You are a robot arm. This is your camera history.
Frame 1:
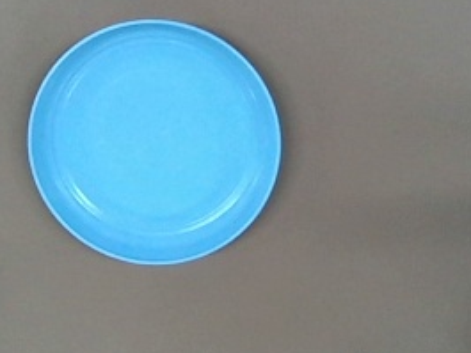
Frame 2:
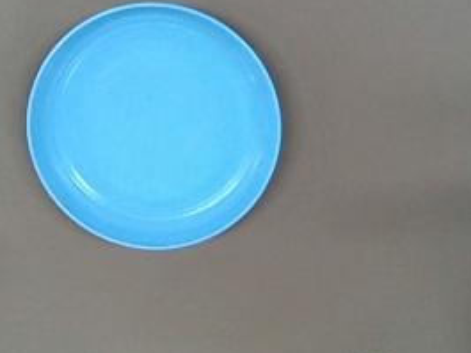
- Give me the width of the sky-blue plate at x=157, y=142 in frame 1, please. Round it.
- Around 8 in
